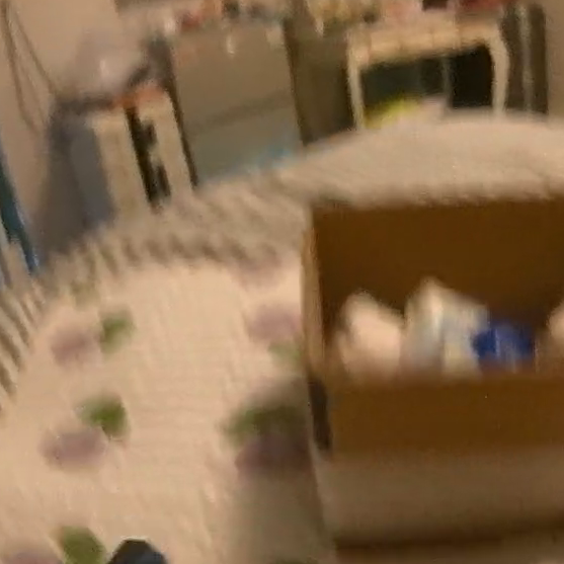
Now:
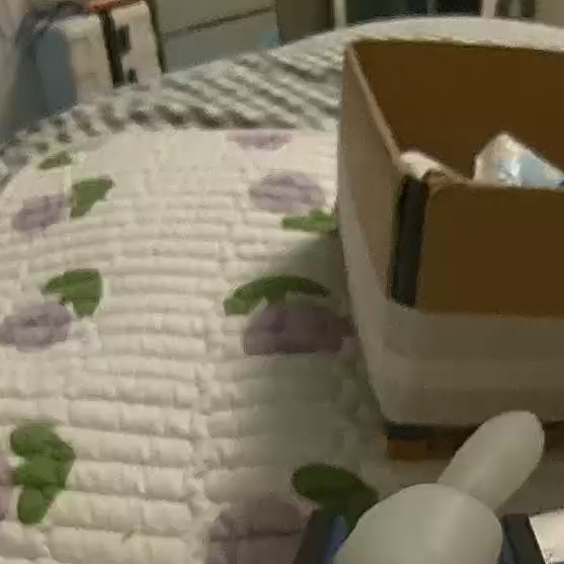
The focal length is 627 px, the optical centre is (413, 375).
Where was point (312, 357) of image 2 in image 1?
[286, 473]
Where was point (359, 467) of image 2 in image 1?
[318, 561]
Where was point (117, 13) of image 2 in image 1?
[143, 111]
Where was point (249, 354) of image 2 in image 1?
[240, 470]
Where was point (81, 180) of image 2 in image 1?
[108, 318]
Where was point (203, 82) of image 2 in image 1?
[211, 210]
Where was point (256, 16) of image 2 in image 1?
[275, 108]
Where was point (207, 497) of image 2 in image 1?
out of view
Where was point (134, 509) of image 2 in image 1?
out of view
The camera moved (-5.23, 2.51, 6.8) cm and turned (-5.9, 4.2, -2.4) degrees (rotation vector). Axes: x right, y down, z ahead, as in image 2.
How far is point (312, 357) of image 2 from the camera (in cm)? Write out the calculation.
In image 1: (286, 473)
Lens distortion: small
Without the rotation = (286, 473) rotated by (5.9, -4.2, 2.4) degrees = (236, 402)
Disparity in x = 236 − 312 = -76 px
Pixels from centre = 236 − 413 = -177 px
Depth = (focal length × move right − pixels from centre × move ahead) ÷ disparity = (627 × (-5.23) − (-177) × 6.8) ÷ (-76) = (-3279.21 − (-1203.6)) ÷ (-76) = -2075.61 ÷ (-76) = 27.3 cm
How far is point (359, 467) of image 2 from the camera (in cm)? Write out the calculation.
In image 1: (318, 561)
Lens distortion: too large to triangulate
Estimated depth ≈ 23.6 cm
